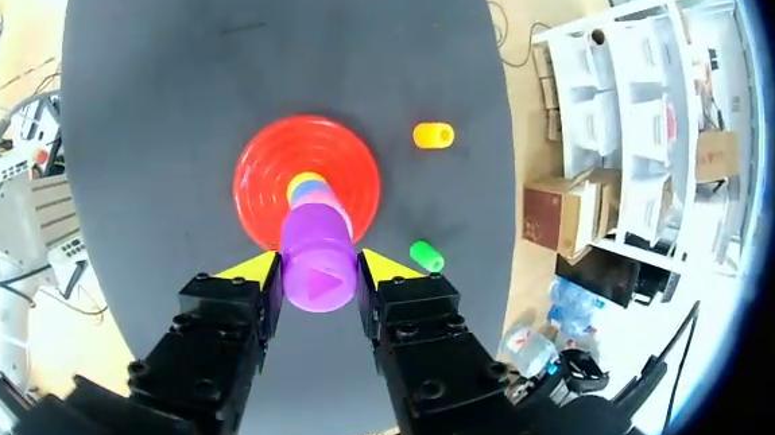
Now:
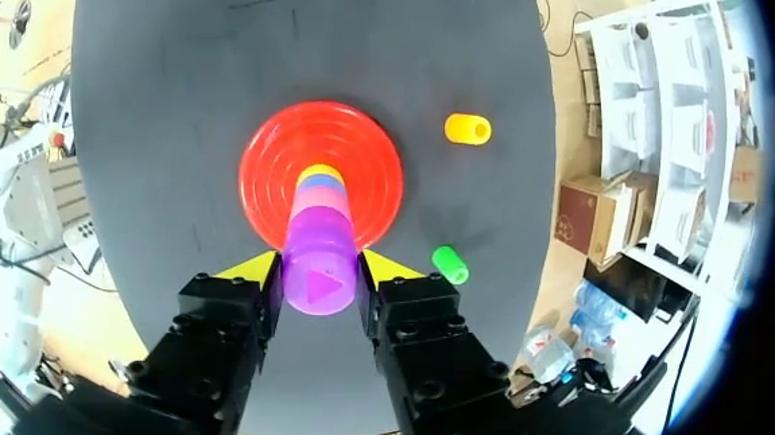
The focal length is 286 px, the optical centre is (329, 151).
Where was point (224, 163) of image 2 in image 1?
[216, 175]
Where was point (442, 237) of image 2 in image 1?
[417, 232]
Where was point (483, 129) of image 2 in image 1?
[447, 135]
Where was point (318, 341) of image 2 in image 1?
[310, 341]
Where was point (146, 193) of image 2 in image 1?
[139, 206]
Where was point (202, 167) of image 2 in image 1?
[196, 179]
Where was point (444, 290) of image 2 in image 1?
on the gripper
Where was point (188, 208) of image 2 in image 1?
[181, 219]
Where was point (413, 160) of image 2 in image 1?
[387, 166]
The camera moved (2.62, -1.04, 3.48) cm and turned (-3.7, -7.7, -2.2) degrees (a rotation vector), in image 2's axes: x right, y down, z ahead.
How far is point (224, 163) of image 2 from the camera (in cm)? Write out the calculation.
In image 1: (216, 175)
Lens distortion: small
With the camera's turn undone = (216, 175) rotated by (3.7, 7.7, 2.2) degrees = (258, 152)
Disparity in x = 258 − 224 = 34 px
Pixels from centre = 258 − 329 = -71 px
Depth = (focal length × move right − pixels from centre × move ahead) ÷ disparity = (286 × 2.62 − (-71) × 3.48) ÷ 34 = (749.32 − (-247.08)) ÷ 34 = 996.4 ÷ 34 = 29.3 cm
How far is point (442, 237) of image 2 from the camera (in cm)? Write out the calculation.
In image 1: (417, 232)
Lens distortion: too large to triangulate
Estimated depth ≈ 31.4 cm
